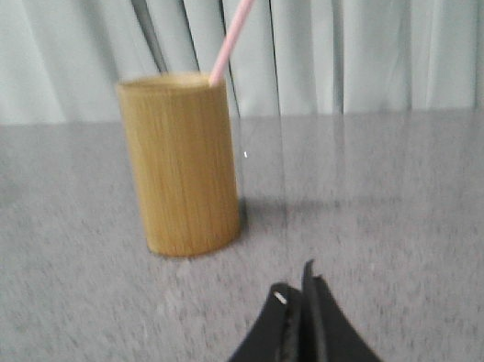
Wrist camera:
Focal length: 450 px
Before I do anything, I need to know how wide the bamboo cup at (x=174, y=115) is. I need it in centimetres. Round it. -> 8 centimetres
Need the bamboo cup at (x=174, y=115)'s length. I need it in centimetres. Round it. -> 15 centimetres
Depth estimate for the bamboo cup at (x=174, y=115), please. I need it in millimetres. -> 319 millimetres
